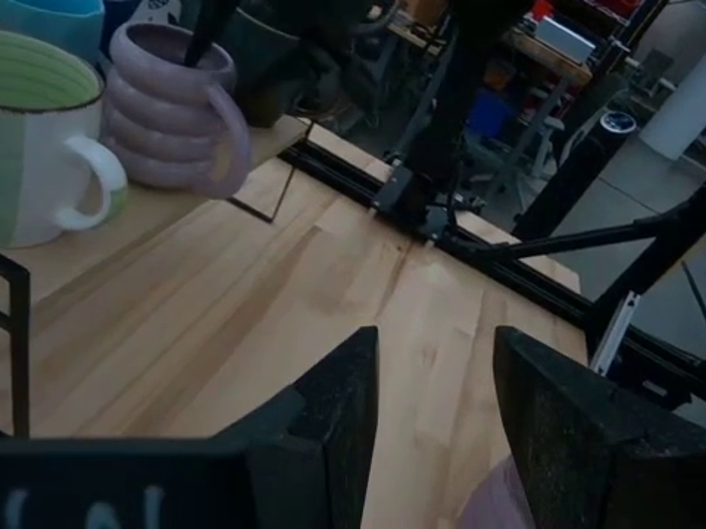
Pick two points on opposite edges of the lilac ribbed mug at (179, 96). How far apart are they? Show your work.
Real size ~ 11.8 cm
Edge pixels: (172, 187), (185, 31)
Apparent size = sqrt((185 - 172)**2 + (187 - 31)**2) = 157 px
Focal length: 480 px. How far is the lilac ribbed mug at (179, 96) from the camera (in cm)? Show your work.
Distance from the camera = focal length * real size / apparent size = 480 * 11.8 / 157 = 36.1 cm
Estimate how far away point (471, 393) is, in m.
0.59
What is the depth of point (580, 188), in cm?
182.5
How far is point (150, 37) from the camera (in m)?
0.35
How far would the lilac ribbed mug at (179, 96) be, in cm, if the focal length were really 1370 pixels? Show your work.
Distance from the camera = focal length * real size / apparent size = 1370 * 11.8 / 157 = 103.0 cm
